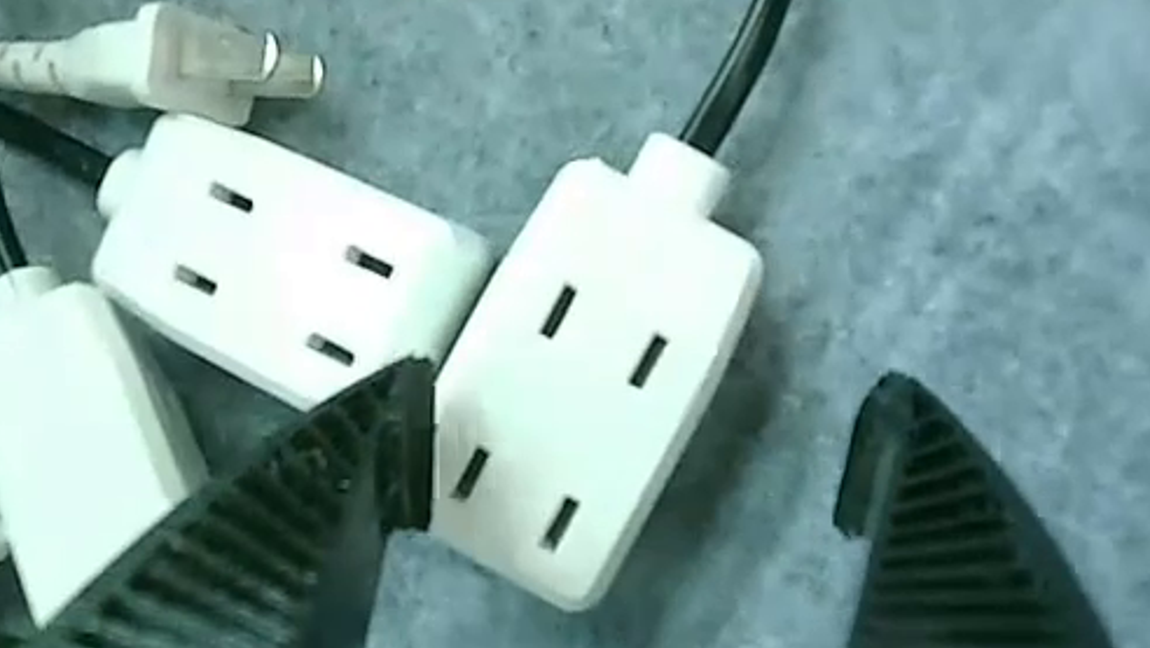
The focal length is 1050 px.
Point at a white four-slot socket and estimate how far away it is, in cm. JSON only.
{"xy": [599, 366], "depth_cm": 14.2}
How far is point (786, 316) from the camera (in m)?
0.164
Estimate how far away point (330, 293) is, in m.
0.146
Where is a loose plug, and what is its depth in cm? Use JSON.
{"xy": [176, 59], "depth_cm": 16.2}
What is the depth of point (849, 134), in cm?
16.6
